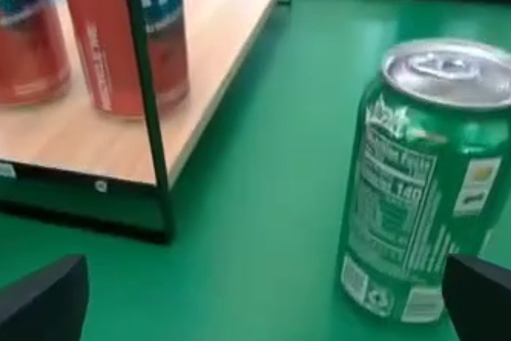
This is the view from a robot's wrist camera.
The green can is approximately 6.1 cm in width.
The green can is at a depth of 18.3 cm.
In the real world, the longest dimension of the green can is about 12.9 cm.
